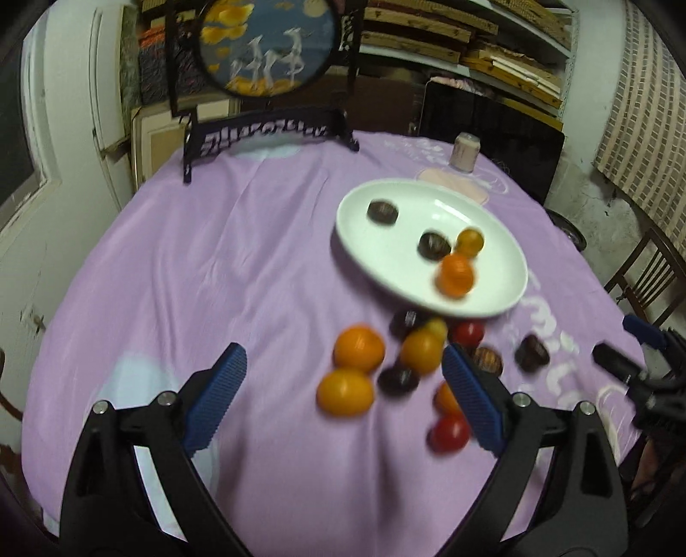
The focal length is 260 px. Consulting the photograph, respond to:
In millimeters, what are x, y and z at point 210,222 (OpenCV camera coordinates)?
(-182, -68, 326)

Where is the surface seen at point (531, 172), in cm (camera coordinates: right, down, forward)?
(113.7, -60.1, 120.2)

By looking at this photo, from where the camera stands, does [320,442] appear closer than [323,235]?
Yes

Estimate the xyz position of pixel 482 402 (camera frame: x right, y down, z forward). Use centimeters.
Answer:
(4.6, 4.3, 7.1)

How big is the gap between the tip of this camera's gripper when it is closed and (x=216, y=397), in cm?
6.9

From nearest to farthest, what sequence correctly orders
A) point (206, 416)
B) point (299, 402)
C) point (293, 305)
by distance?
point (206, 416), point (299, 402), point (293, 305)

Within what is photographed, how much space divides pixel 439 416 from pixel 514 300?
0.15 meters

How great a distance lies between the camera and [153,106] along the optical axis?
869 millimetres

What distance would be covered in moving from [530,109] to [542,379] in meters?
1.52

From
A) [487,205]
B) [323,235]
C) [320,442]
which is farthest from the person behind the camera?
[487,205]

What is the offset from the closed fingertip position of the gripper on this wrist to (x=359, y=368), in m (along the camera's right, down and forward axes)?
(0.013, 0.037, 0.057)

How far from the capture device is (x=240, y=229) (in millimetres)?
315

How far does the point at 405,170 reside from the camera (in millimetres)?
509

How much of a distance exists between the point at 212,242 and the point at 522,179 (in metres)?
1.64

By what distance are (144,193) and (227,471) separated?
48.1cm

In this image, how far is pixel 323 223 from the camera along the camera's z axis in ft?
1.12

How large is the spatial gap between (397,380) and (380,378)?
0.047ft

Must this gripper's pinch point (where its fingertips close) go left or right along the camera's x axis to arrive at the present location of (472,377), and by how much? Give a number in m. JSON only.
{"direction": "right", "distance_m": 0.048}

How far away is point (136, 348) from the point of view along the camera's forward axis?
0.604ft

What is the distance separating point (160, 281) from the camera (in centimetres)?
24.4

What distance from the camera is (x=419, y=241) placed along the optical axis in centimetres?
30.7

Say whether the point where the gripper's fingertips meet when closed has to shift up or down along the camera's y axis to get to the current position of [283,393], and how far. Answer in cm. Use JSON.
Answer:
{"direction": "down", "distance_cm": 5.9}

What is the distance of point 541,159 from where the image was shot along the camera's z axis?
3.744ft

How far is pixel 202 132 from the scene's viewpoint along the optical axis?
0.42 metres

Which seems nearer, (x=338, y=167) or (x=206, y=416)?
(x=206, y=416)

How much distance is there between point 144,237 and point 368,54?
1.26 metres

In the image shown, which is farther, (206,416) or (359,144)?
(359,144)
